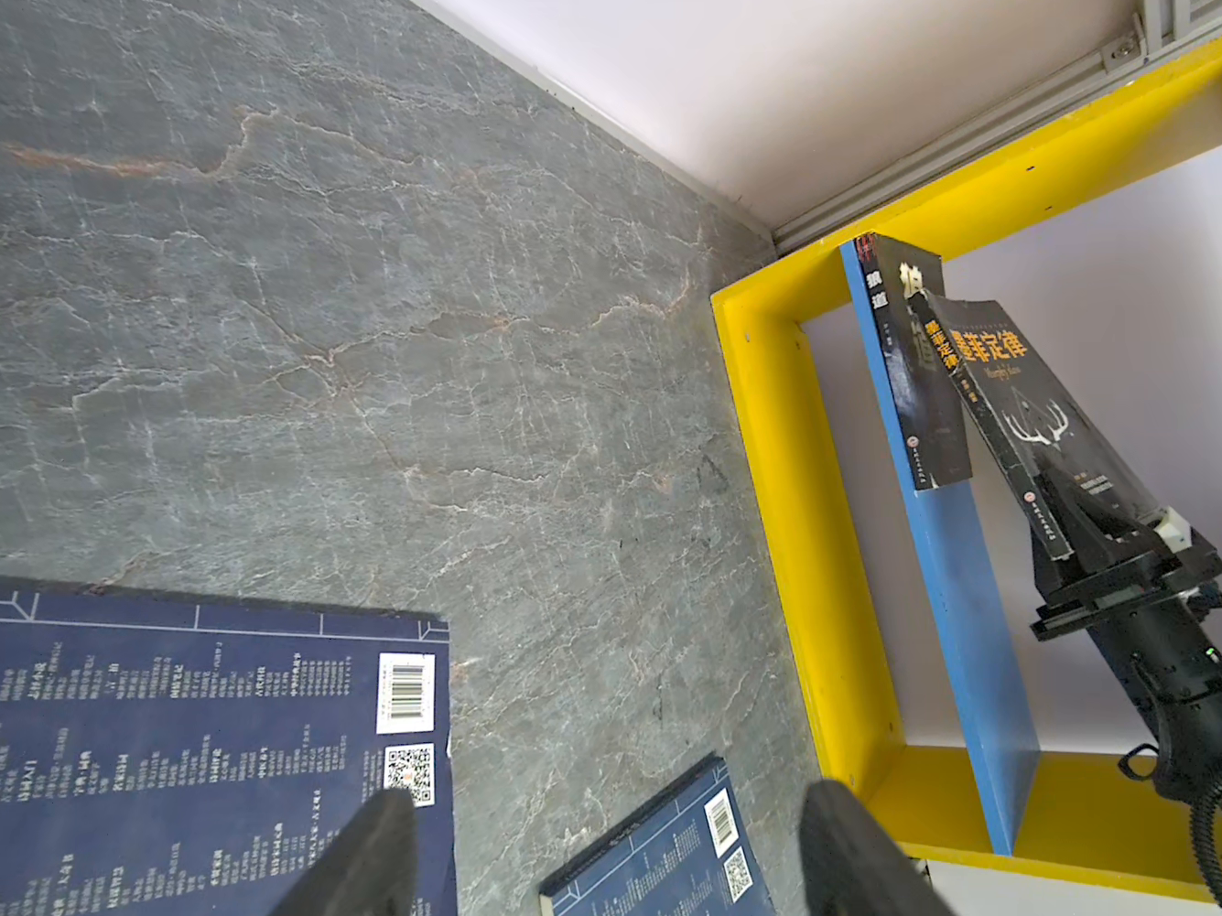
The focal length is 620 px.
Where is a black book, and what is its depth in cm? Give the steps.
Pixel: (895, 264)
Edge pixels: (894, 240), (954, 482)
Size in the image = √((954 − 894)² + (482 − 240)²) = 249 px
Real size ≈ 20.8 cm
Distance = focal length × real size ÷ size in the image = 620 × 20.8 ÷ 249 = 51.8 cm
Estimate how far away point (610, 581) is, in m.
0.431
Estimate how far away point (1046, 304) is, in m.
0.631
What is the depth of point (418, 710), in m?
0.300
